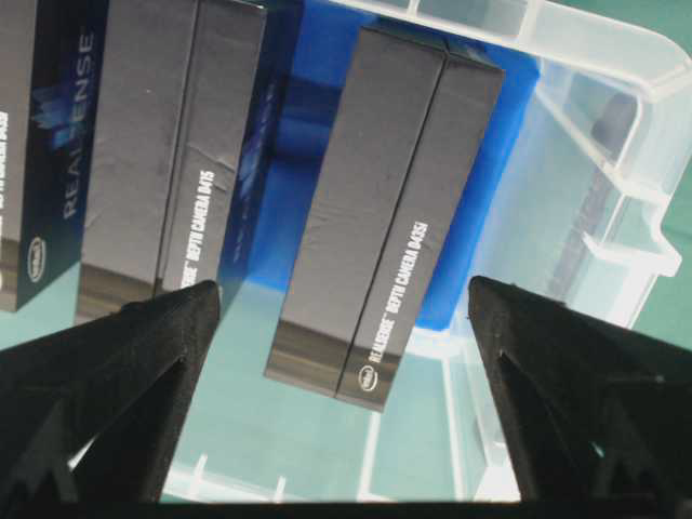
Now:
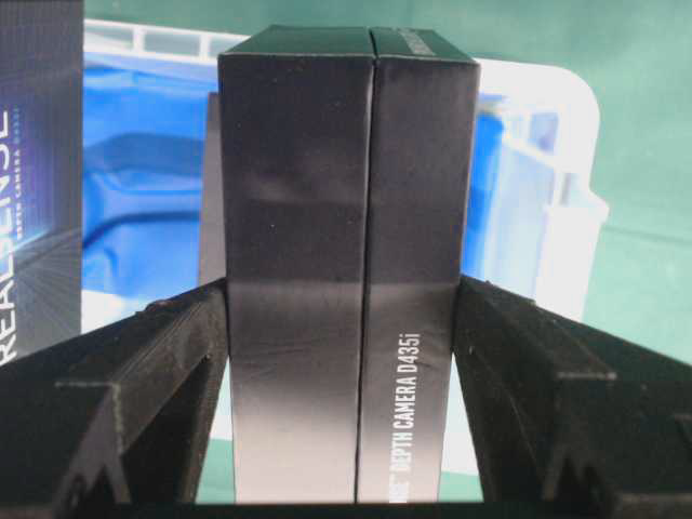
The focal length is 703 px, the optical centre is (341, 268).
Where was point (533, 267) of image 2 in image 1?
hidden
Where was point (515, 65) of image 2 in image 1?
[590, 13]
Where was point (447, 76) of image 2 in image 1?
moved
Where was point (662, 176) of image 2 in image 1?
out of view
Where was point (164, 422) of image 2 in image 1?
on the gripper
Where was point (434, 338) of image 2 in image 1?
moved
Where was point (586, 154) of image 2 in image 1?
[668, 173]
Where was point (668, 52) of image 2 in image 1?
out of view
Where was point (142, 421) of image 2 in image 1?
on the gripper
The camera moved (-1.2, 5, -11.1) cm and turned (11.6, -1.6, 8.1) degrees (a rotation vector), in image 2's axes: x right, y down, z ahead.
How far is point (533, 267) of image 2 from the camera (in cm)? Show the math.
Match in image 1: hidden, so can't triangulate
Depth ≈ 32.8 cm
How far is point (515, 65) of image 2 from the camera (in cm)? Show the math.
Match in image 1: (590, 13)
Lens distortion: small
Without the rotation = (590, 13) rotated by (-11.6, 1.6, -8.1) degrees = (571, 131)
Disparity in y = 131 − 65 = 66 px
Pixels from centre = 131 − 268 = -137 px
Depth = (focal length × move down − pixels from centre × move ahead) / disparity = (703 × 5 − (-137) × (-11.1)) / 66 = (3515 − 1520.7) / 66 = 1994.3 / 66 = 30.2 cm
